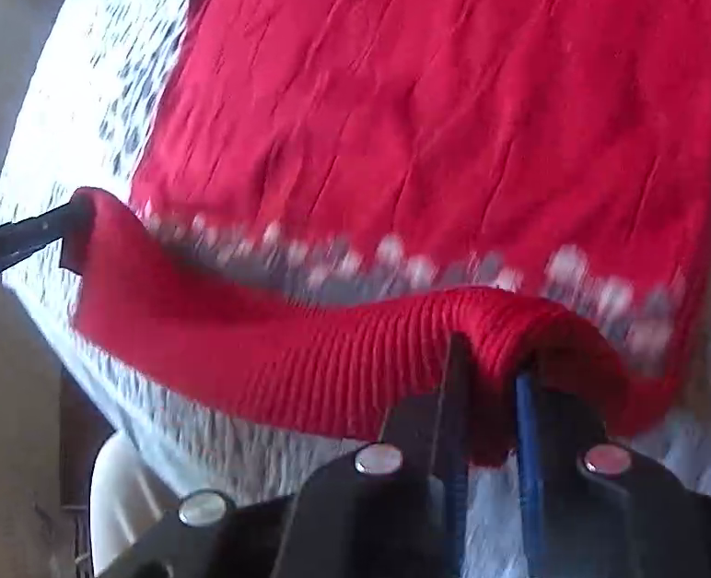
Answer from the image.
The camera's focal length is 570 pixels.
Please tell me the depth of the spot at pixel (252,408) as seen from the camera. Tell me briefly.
In this image, the depth of the spot at pixel (252,408) is roughly 20.8 cm.
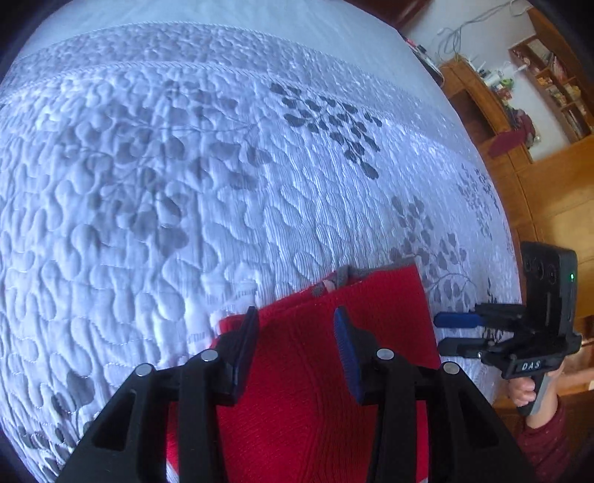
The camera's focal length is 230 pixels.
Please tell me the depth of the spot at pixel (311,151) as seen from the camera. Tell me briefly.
In this image, the depth of the spot at pixel (311,151) is roughly 23.7 cm.
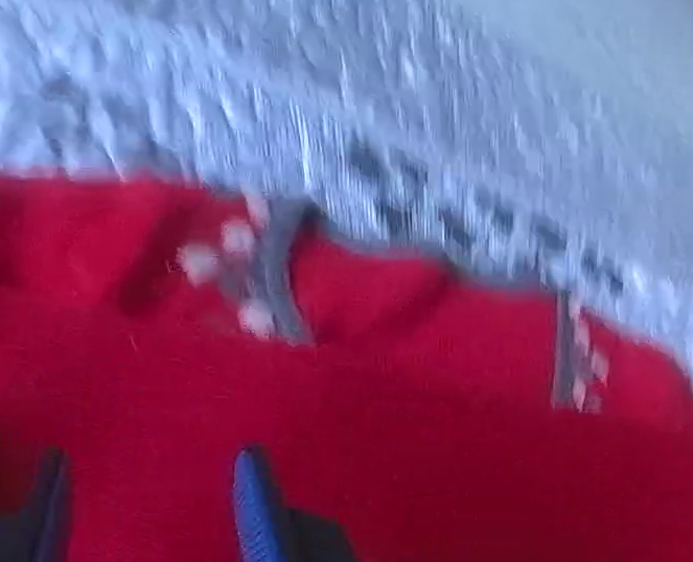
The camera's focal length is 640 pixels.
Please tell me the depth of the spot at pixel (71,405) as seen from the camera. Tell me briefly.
In this image, the depth of the spot at pixel (71,405) is roughly 15.9 cm.
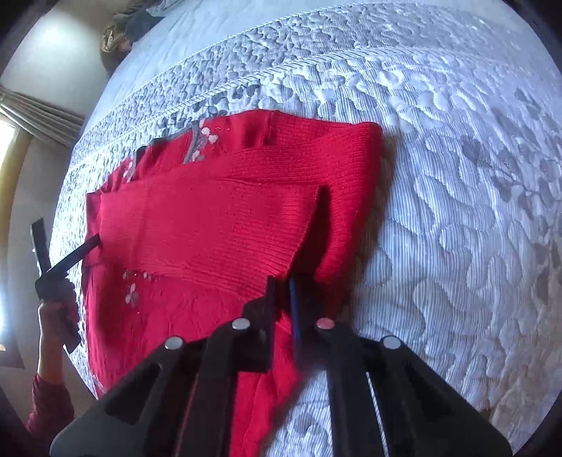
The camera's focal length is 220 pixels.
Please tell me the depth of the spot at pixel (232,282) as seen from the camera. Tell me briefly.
In this image, the depth of the spot at pixel (232,282) is roughly 15.2 cm.
